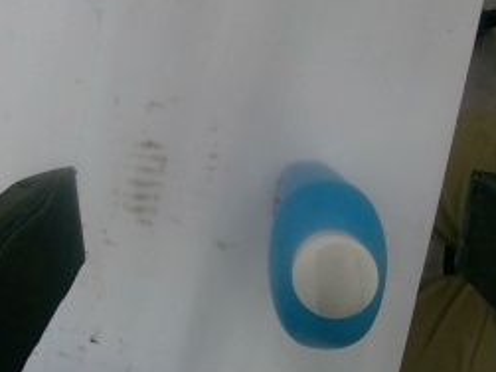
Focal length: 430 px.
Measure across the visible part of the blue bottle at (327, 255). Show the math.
Actual span ~ 4.9 cm
Endpoints: (269, 255), (384, 255)
Span in the image = 384 - 269 = 115 px
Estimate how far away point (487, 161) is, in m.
0.444
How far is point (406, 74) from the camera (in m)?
0.341
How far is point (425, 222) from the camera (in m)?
0.343
